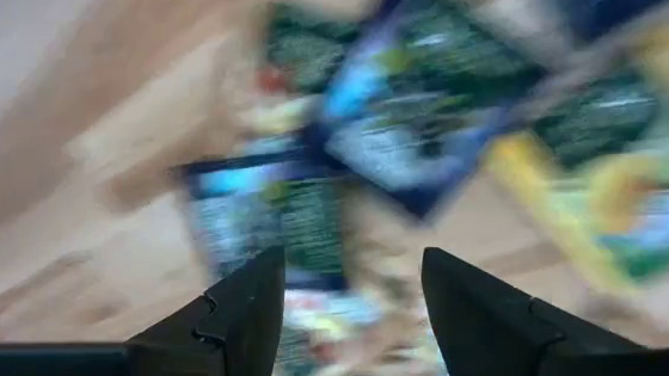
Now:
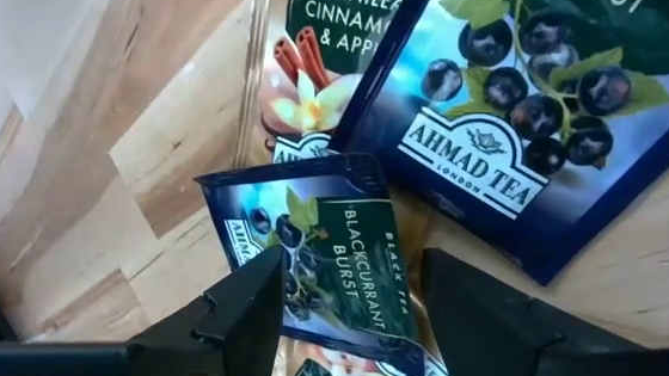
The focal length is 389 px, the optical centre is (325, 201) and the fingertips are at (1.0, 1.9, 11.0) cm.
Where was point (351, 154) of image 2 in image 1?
[313, 147]
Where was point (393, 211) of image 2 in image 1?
[335, 190]
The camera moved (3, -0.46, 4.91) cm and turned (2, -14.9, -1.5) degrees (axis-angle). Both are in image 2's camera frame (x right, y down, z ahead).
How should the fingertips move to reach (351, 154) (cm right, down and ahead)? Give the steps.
Match in image 1: (313, 147)
Lens distortion: small
With the camera's turn undone = (313, 147) rotated by (-2, 14.9, 1.5) degrees = (417, 161)
Disparity in x = 417 - 351 = 66 px
Pixels from centre = 417 - 325 = 92 px
Depth = (focal length * move right - pixels from centre * move ahead) / disparity = (389 * 3 - 92 * 4.91) / 66 = (1167 - 451.72) / 66 = 715.28 / 66 = 10.8 cm
Right of the camera = (x - centre x) * depth / focal length = (351 - 325) * 10.8 / 389 = 0.7 cm
Down from the camera = (y - centre y) * depth / focal length = (154 - 201) * 10.8 / 389 = -1.3 cm
From the fingertips = (right, down, depth) - fingertips = (0.7, -1.3, 10.8) - (1.0, 1.9, 11.0) = (-0.3, -3.2, -0.2) cm
If I closed now, would that point be between the fingertips? no
